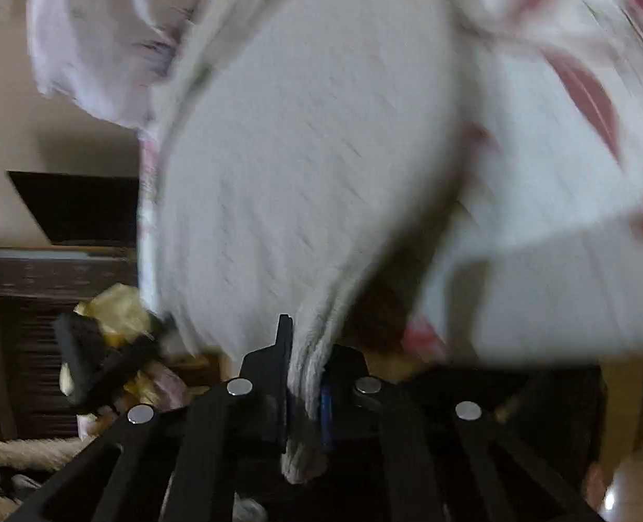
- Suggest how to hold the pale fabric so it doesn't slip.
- Pinch a thick fold firmly
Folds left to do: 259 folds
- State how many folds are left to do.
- 259 folds
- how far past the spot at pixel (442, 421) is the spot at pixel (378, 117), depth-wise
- Around 38 mm
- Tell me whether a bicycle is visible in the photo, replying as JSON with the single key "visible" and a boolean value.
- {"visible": false}
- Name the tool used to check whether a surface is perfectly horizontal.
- A spirit level
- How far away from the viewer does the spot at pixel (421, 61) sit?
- Around 92 mm
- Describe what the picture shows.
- A black gripper pinches the edge of a pale, textured cloth, with white fabric bearing a reddish leaf pattern beside it and a cluttered room behind.
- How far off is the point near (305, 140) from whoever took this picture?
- Around 140 mm
